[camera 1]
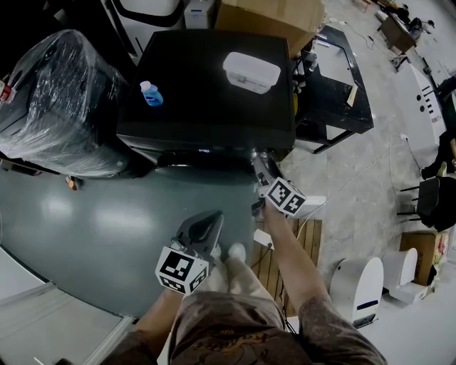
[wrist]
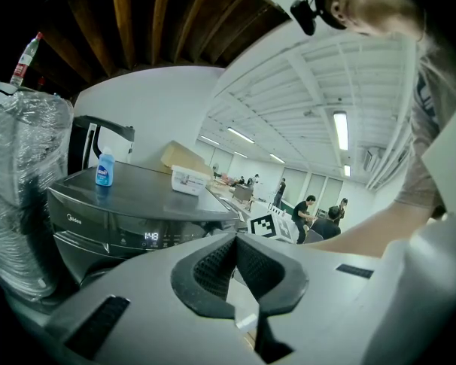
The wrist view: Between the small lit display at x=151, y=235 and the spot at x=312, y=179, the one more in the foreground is the small lit display at x=151, y=235.
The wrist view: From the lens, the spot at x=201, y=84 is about 1.34 m away.
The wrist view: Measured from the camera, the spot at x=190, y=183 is 0.46 m away.
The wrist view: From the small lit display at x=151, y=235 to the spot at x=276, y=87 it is 2.41 m.
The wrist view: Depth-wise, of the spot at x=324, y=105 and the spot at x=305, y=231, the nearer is the spot at x=324, y=105.
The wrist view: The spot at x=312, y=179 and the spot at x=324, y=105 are 3.95 m apart.
